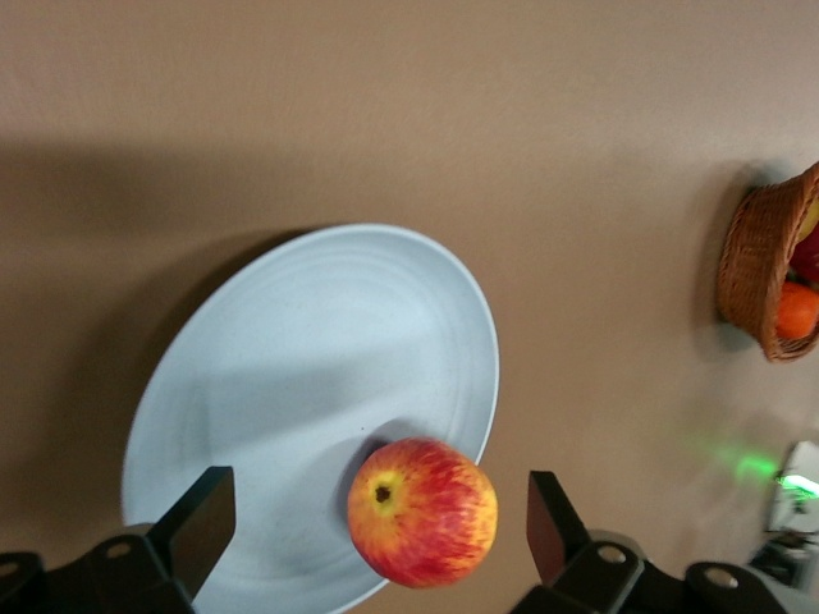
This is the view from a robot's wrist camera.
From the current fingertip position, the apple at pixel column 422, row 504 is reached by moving 1 centimetre to the right, 3 centimetres down and 6 centimetres forward.
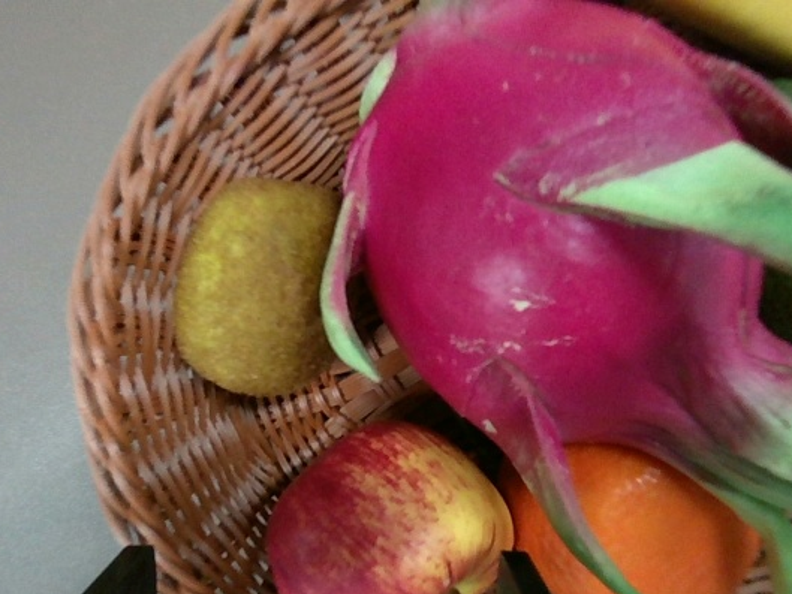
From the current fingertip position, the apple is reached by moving 2 centimetres to the right, 2 centimetres up and 1 centimetre back.
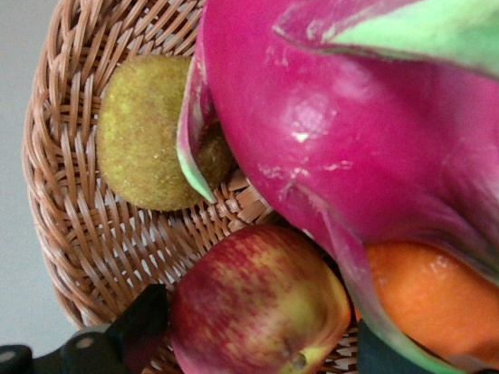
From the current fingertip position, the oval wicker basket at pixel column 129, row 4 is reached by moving 6 centimetres to the left, 13 centimetres up and 1 centimetre back.
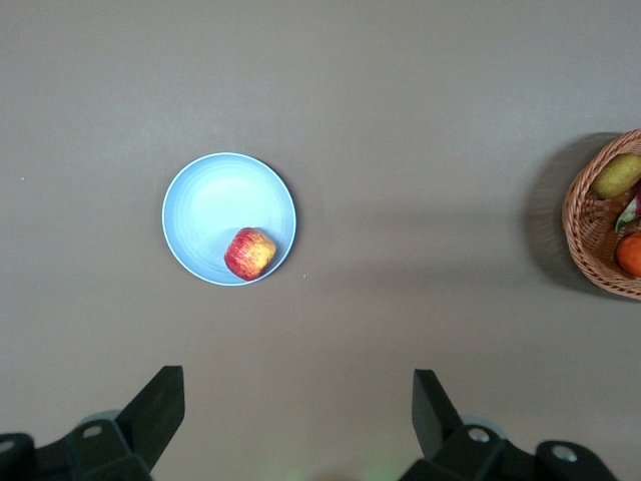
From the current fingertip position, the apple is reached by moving 9 centimetres to the left, 2 centimetres up and 37 centimetres forward.
